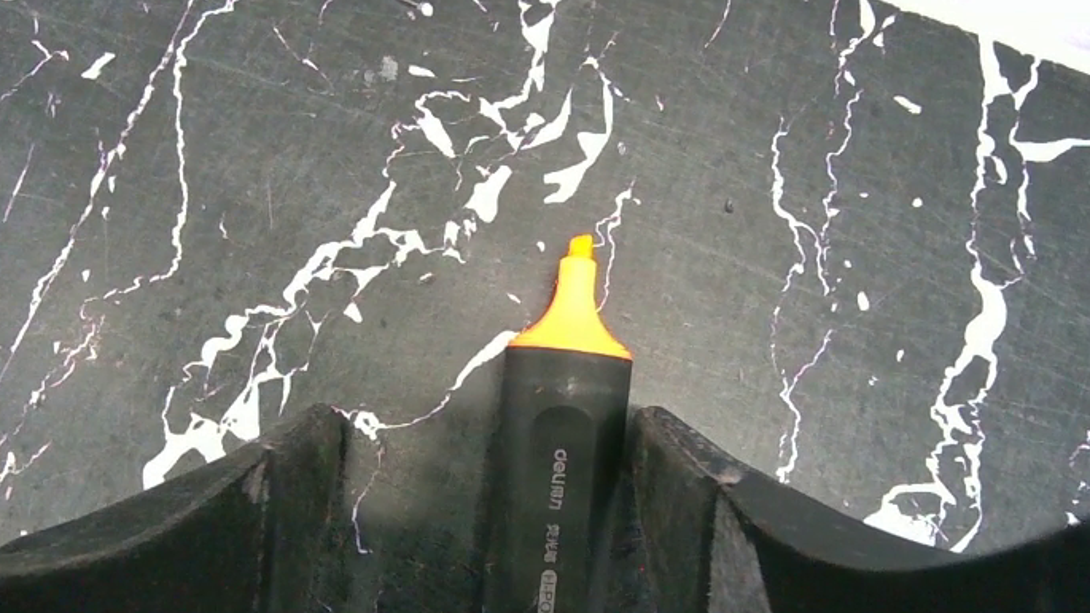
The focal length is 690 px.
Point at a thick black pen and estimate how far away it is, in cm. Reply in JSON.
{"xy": [557, 459], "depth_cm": 13.8}
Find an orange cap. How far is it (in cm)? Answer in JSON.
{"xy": [570, 330], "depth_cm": 14.4}
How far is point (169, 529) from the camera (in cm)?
8.0
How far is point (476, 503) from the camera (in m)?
0.15
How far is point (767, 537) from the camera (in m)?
0.07
